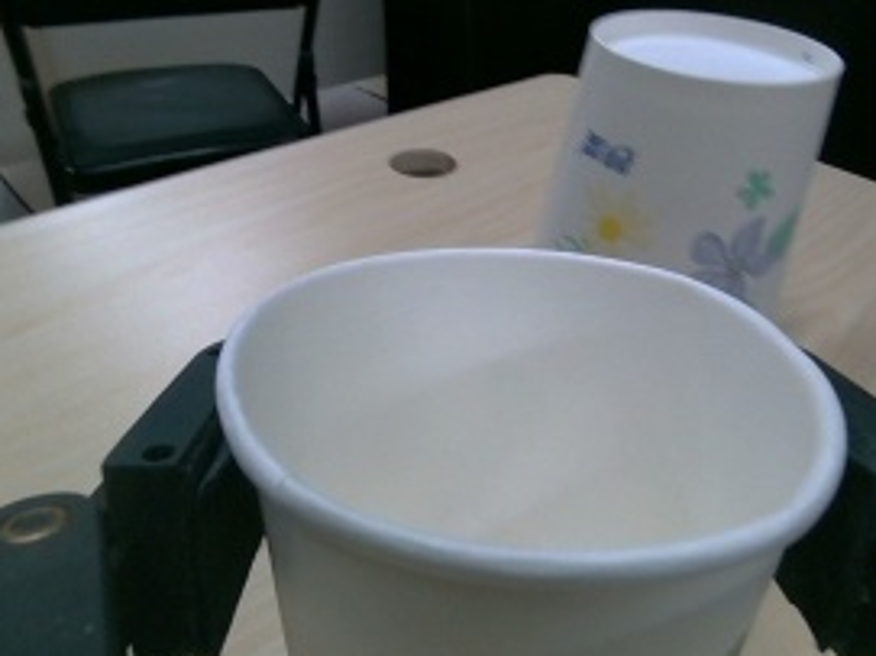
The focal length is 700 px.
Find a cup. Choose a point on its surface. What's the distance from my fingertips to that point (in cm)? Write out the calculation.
Where the fingertips would meet: at (487, 379), depth ≈ 11.4 cm
Cup: at (534, 431), depth ≈ 10.9 cm
Ahead = object depth - fingertip depth = 10.9 - 11.4 = -0.5 cm
Right of the fingertips ≈ 0.7 cm
Down from the fingertips ≈ 0.8 cm
Distance = √(ahead² + right² + down²) = √((-0.5)² + 0.7² + 0.8²) = 1.2 cm
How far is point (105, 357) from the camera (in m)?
0.33
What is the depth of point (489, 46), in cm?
142.8
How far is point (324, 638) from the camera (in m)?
0.07
